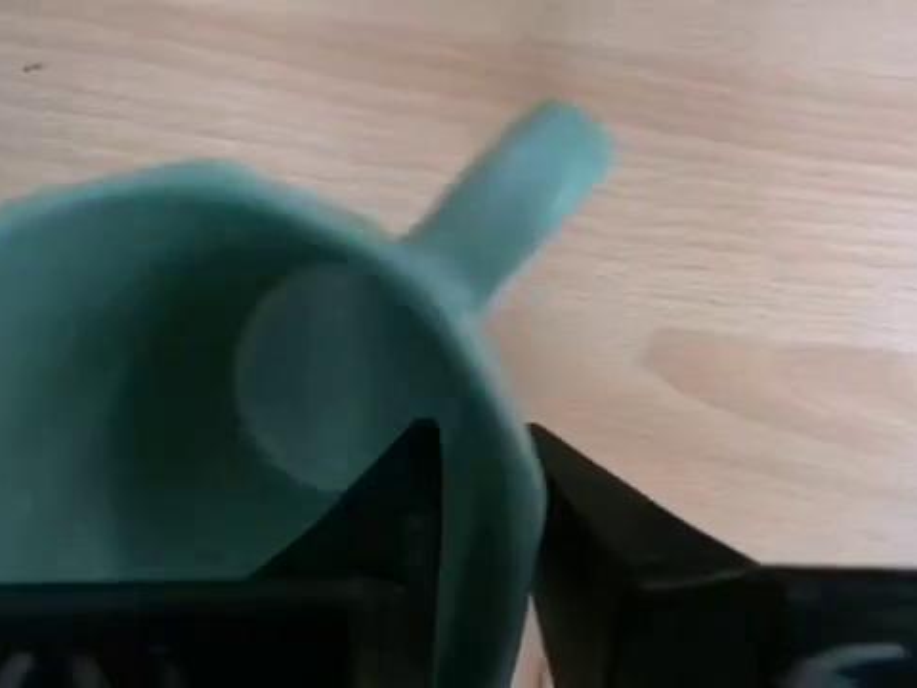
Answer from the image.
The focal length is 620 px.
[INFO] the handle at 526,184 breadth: 3.2 cm
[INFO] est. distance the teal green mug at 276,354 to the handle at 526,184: 8.9 cm
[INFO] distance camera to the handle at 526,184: 18.5 cm
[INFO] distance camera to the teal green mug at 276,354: 17.0 cm
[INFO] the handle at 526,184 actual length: 6.6 cm
